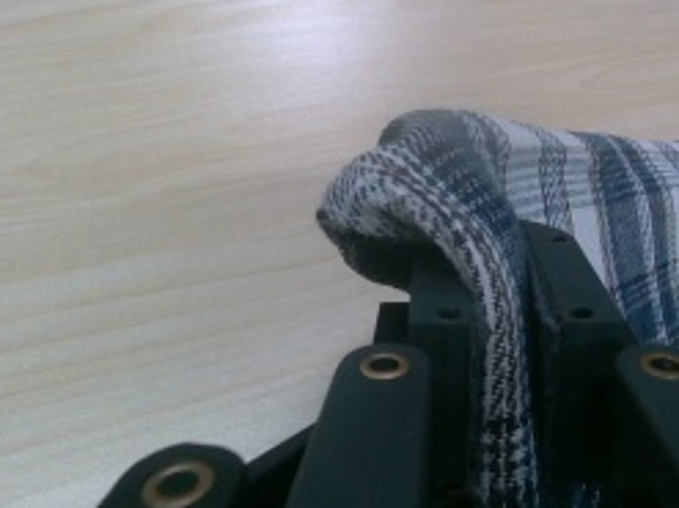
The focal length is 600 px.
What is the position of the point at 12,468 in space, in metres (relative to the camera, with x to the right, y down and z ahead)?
(-0.081, 0.054, 0.167)

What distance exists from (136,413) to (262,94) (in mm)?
130

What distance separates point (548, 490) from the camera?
3.13 inches

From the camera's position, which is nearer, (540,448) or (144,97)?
(540,448)

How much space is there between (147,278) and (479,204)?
0.438 ft

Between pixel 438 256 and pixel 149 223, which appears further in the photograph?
pixel 149 223

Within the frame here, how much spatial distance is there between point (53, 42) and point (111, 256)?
102mm

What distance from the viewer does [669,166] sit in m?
0.231

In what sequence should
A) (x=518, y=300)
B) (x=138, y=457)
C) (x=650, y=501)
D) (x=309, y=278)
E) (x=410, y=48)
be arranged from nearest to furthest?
(x=650, y=501)
(x=518, y=300)
(x=138, y=457)
(x=309, y=278)
(x=410, y=48)

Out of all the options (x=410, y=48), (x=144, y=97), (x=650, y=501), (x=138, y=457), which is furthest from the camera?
(x=410, y=48)

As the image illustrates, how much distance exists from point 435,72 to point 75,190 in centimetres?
15.2

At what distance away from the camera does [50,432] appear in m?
0.172

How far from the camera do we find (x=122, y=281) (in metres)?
0.197

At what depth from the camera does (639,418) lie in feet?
0.202

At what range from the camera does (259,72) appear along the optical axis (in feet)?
0.824

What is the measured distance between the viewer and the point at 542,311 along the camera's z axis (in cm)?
8.0

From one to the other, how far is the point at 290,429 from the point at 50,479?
6.0cm

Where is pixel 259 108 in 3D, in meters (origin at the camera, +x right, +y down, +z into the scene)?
(-0.030, -0.057, 0.241)

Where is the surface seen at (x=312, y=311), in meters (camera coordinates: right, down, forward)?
(-0.008, 0.018, 0.197)

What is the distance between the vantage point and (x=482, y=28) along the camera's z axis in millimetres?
285

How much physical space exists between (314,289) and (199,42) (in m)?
0.124

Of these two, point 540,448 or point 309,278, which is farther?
point 309,278

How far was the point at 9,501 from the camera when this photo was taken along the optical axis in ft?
0.536
